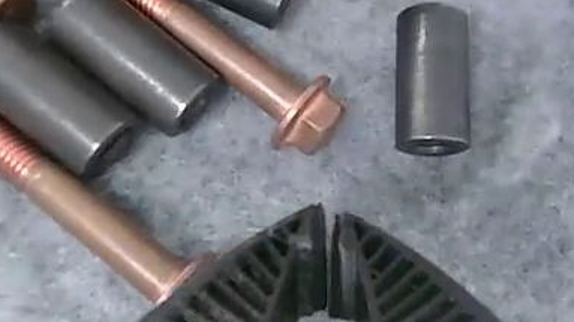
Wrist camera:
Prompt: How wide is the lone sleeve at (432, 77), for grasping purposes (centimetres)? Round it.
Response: I'd estimate 2 cm.

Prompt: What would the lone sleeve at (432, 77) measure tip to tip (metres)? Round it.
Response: I'd guess 0.04 m.

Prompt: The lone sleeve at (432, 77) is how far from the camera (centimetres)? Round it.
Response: Somewhere near 16 cm.

